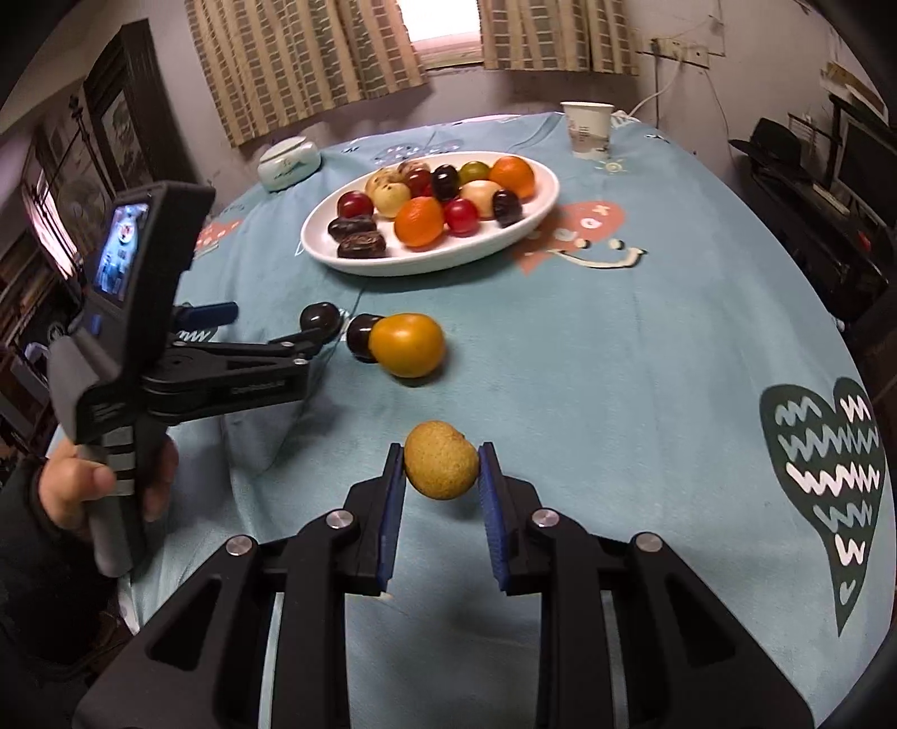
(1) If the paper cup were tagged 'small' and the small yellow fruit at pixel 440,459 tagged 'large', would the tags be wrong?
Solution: Yes
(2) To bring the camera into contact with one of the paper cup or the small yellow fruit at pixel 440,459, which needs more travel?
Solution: The paper cup
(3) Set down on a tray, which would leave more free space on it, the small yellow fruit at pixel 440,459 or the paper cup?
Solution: The small yellow fruit
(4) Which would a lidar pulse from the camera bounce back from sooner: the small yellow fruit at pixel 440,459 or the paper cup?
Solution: The small yellow fruit
